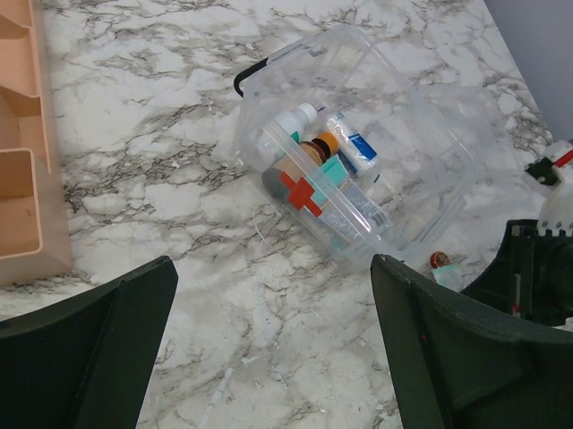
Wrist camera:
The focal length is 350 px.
Q1. Does the camera see point column 532, row 93 at a greater distance than point column 29, row 116?
Options: No | Yes
A1. Yes

Q2. 20 cm — is point column 119, row 150 closer than that to the camera?
Options: No | Yes
A2. No

Q3. which one is more distant point column 296, row 281 or point column 534, row 263
Options: point column 534, row 263 | point column 296, row 281
A3. point column 296, row 281

Q4. Need depth of point column 489, row 281 from the camera.
Options: 17.1 cm | 36.0 cm
A4. 36.0 cm

Q5. is point column 31, row 283 further away than 70 cm from cam
Options: No | Yes
A5. No

